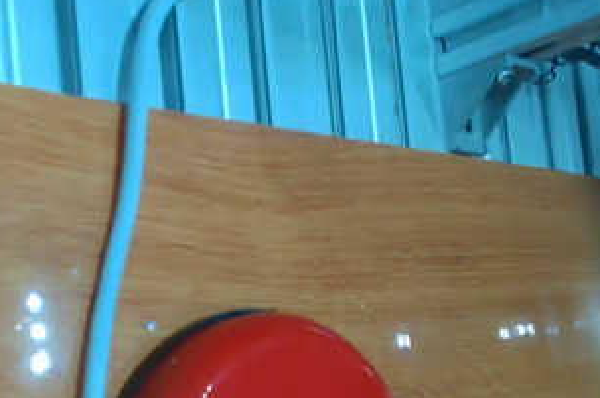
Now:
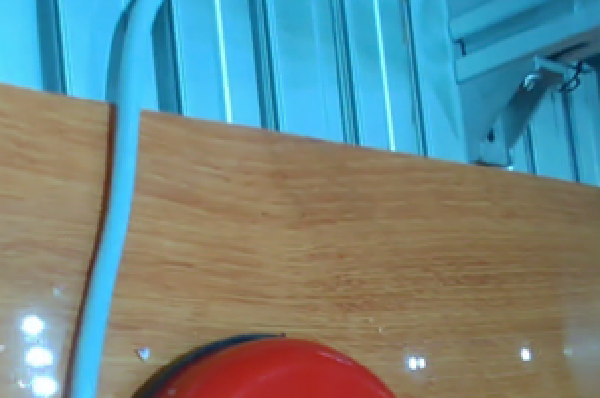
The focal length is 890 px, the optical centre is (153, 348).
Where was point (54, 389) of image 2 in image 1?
[72, 356]
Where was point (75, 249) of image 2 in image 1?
[91, 234]
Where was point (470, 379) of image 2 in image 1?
[444, 351]
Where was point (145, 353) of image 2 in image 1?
[150, 326]
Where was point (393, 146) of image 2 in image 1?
[376, 138]
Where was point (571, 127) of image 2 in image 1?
[546, 117]
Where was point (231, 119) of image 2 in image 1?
[229, 115]
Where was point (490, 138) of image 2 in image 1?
[467, 129]
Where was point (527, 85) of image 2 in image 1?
[502, 81]
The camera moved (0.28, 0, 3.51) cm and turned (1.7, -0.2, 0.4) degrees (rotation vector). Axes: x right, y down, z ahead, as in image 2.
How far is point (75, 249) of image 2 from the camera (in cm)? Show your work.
Same point in image 1: (91, 234)
Lens distortion: small
Corrected for the turn = (91, 234) rotated by (-1.7, 0.2, -0.4) degrees = (94, 261)
Shift in x = 94 − 75 = 19 px
Pixels from centre = 94 − 153 = -59 px
Depth = (focal length × move right − pixels from centre × move ahead) ÷ shift = (890 × 0.28 − (-59) × 3.51) ÷ 19 = (249.2 − (-207.09)) ÷ 19 = 456.29 ÷ 19 = 24.0 cm
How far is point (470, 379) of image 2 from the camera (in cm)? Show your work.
Same point in image 1: (444, 351)
Lens distortion: small
Corrected for the turn = (444, 351) rotated by (-1.7, 0.2, -0.4) degrees = (448, 375)
Shift in x = 448 − 470 = -22 px
Pixels from centre = 448 − 153 = 295 px
Depth = (focal length × move right − pixels from centre × move ahead) ÷ shift = (890 × 0.28 − 295 × 3.51) ÷ (-22) = (249.2 − 1035.45) ÷ (-22) = -786.25 ÷ (-22) = 35.7 cm
